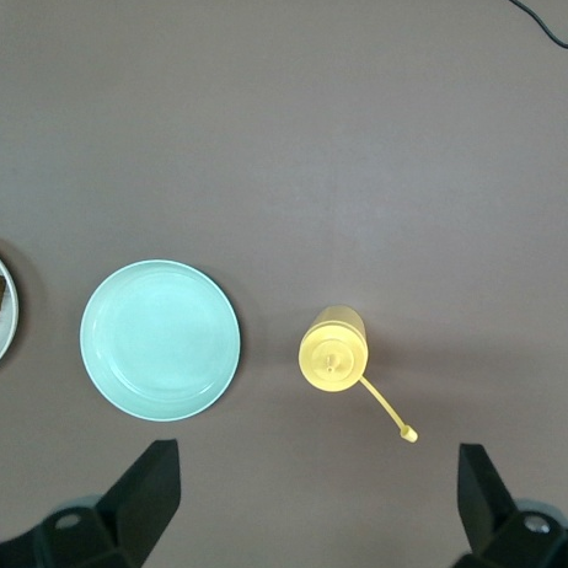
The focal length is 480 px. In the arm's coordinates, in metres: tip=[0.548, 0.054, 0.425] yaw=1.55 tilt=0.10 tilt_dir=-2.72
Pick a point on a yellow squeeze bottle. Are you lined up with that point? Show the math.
Yellow squeeze bottle: at (333, 348)
Going straight down, the gripper lands at: (352, 340)
Error right in the picture ≈ -0.017 m
Error up in the picture ≈ -0.006 m
Picture right, in the arm's axes = (cos(yaw), sin(yaw)) = (cos(1.55), sin(1.55)) = (0.021, 1.000)
Picture up, in the arm's axes = (-sin(yaw), cos(yaw)) = (-1.000, 0.021)
Move = error right · picture right + error up · picture up = -0.017 · (0.021, 1.000) + (-0.006) · (-1.000, 0.021) = (0.006, -0.017) m
Target = tip + move = (0.548, 0.054) + (0.006, -0.017) = (0.554, 0.037) m
Length of the move = √(0.006² + (-0.017)²) = 0.018 m
Lined up (within 0.02 m)? 0.018 < 0.02, so yes
